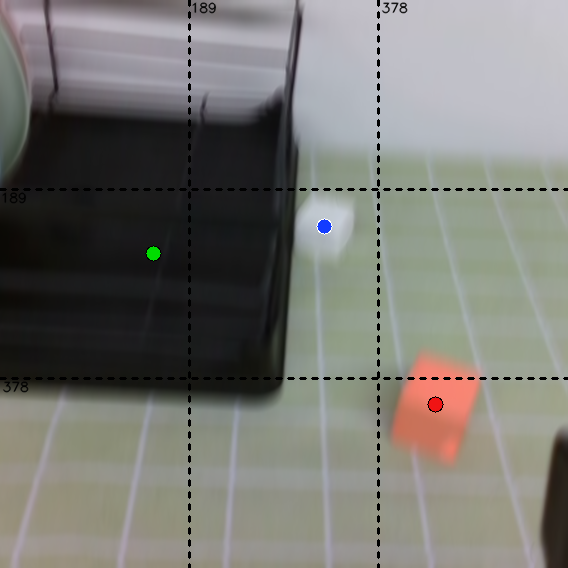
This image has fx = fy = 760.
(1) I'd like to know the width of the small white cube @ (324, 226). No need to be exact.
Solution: 0.05m
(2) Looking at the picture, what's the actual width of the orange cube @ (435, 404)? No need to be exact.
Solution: 0.04m
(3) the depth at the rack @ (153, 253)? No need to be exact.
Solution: 0.55m
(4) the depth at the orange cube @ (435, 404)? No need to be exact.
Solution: 0.41m
